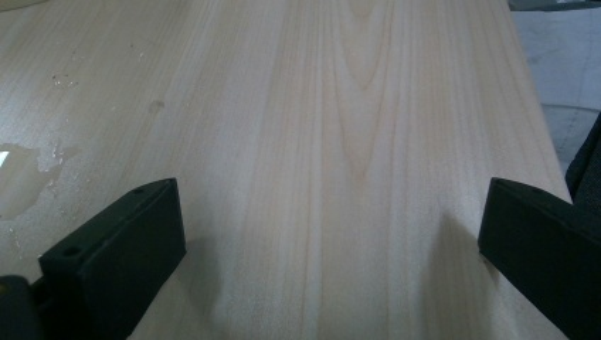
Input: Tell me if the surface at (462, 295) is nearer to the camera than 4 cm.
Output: No
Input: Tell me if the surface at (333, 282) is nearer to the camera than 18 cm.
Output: Yes
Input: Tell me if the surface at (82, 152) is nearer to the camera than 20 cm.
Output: Yes
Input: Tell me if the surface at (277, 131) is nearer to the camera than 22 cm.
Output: Yes
